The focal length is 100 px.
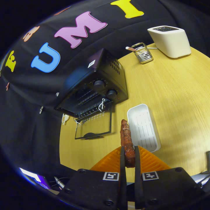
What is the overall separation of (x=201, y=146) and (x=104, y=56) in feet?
1.52

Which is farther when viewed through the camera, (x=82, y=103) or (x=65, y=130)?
(x=65, y=130)

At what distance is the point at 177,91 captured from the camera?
0.772 feet

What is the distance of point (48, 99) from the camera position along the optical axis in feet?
3.21

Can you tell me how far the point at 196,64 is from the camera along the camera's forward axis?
0.20 m

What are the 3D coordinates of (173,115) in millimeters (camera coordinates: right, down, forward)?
(190, 34, 215)

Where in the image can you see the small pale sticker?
(91, 63)

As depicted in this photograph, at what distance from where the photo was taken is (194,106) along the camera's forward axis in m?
0.17

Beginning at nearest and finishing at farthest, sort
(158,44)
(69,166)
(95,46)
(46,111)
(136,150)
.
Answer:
(136,150) < (158,44) < (69,166) < (95,46) < (46,111)

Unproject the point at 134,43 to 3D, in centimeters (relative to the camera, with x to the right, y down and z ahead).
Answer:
(19.0, -56.5, 57.7)

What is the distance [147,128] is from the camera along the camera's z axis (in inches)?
9.79

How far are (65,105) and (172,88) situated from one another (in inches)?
19.67

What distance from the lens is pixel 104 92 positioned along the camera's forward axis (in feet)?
1.09

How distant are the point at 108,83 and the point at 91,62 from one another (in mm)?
128

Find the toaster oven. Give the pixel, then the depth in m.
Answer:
(93,84), 0.291 m

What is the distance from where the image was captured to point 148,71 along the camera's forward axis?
37.4 cm

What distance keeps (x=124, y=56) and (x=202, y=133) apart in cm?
71.0

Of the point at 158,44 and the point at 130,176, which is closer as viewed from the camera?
the point at 130,176

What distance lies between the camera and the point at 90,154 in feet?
1.29
